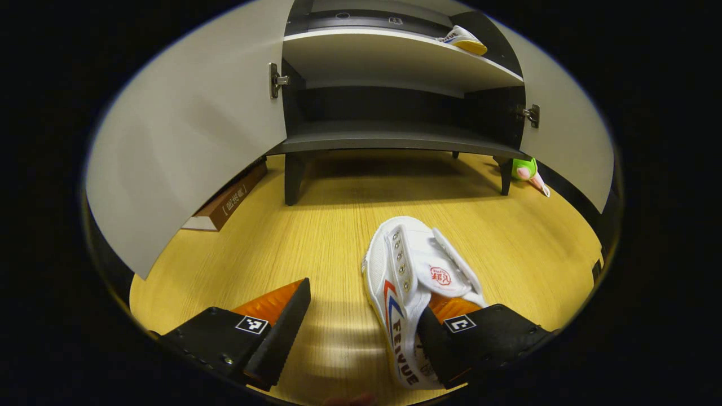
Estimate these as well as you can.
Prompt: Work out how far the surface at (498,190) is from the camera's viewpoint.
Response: 0.336 meters

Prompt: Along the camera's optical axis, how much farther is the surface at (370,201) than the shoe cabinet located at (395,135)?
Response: 0.062 meters

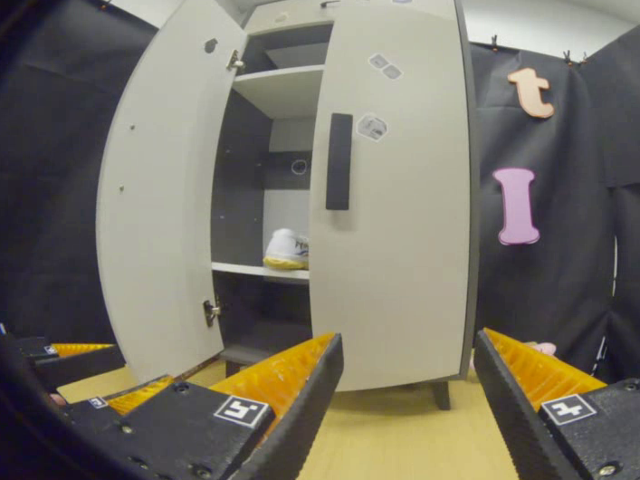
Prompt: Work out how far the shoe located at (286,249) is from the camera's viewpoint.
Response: 0.516 meters

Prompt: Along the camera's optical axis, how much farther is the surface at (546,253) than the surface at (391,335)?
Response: 0.366 meters

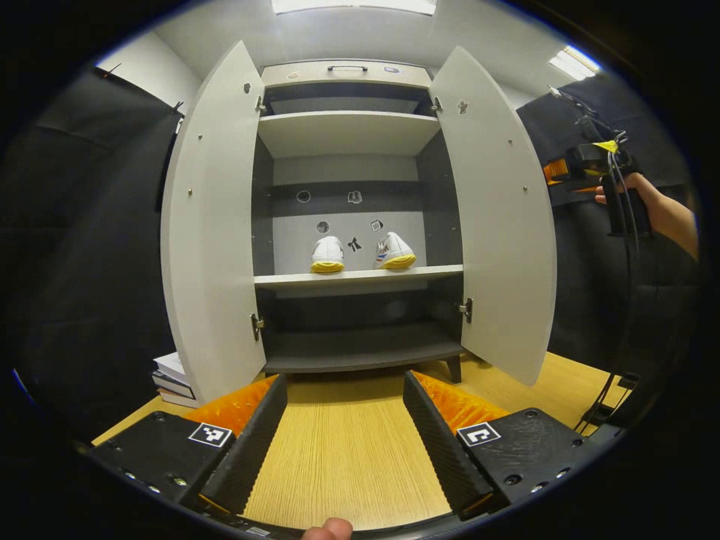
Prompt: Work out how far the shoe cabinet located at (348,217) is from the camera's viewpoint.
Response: 0.727 meters

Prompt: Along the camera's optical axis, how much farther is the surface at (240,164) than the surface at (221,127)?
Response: 0.106 meters

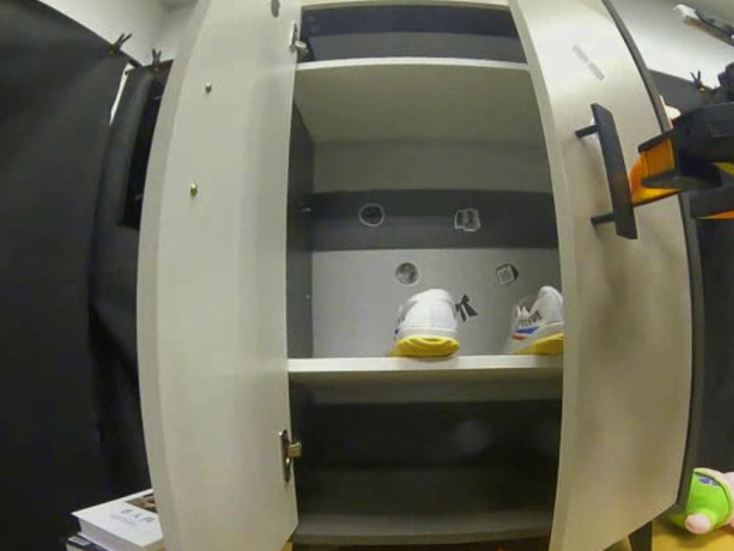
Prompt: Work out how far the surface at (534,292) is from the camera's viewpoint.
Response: 0.728 meters

